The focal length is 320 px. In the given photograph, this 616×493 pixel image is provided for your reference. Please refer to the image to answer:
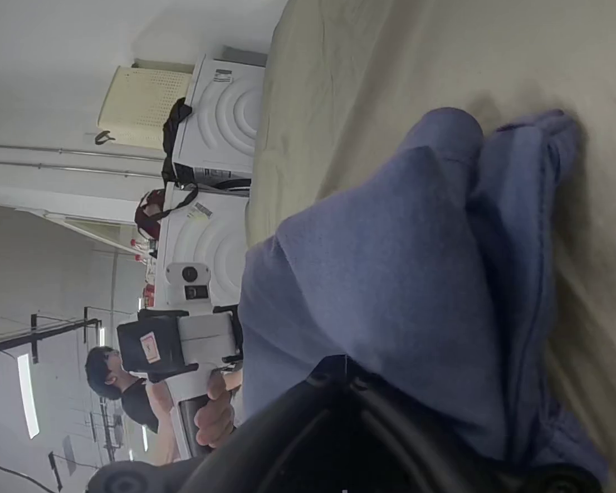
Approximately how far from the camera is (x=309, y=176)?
0.295m

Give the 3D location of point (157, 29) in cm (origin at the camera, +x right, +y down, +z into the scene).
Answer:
(-76.1, -100.8, 118.1)

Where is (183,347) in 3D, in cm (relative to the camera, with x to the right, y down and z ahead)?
(-8.8, 7.1, 20.6)

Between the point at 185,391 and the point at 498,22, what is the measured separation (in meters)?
0.279

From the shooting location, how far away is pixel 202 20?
115.0 cm

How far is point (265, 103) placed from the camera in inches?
36.29

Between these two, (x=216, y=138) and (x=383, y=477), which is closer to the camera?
(x=383, y=477)

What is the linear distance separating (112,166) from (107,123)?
66.9cm

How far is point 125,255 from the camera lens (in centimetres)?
690.5

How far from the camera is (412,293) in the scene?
0.075 metres

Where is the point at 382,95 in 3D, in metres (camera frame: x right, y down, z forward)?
(0.040, -0.083, 0.157)

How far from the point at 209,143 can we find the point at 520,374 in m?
1.314

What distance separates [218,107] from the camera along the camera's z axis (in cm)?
124.2

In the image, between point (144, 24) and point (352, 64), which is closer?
point (352, 64)

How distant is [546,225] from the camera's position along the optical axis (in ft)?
0.201

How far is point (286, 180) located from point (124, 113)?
1.390 metres

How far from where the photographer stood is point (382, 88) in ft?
0.514

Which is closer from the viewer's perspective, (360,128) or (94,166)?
(360,128)

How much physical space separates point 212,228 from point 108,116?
86.2 cm

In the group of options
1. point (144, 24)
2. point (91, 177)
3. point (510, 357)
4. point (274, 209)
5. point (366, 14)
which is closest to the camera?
point (510, 357)

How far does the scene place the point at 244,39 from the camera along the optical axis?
50.43 inches

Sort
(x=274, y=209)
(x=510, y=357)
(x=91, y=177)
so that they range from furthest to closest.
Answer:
(x=91, y=177)
(x=274, y=209)
(x=510, y=357)

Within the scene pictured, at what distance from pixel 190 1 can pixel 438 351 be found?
153.1cm
